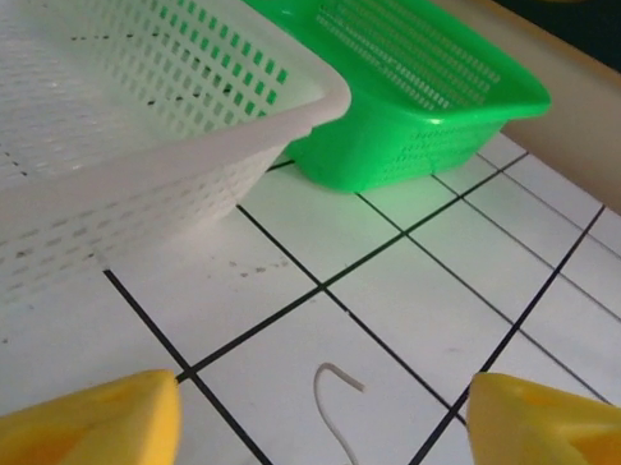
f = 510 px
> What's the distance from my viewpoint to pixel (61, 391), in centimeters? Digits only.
21.0
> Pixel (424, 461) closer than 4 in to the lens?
no
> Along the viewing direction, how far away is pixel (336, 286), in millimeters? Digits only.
311
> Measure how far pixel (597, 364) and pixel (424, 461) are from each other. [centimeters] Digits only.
17.5
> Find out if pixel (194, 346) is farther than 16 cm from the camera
yes
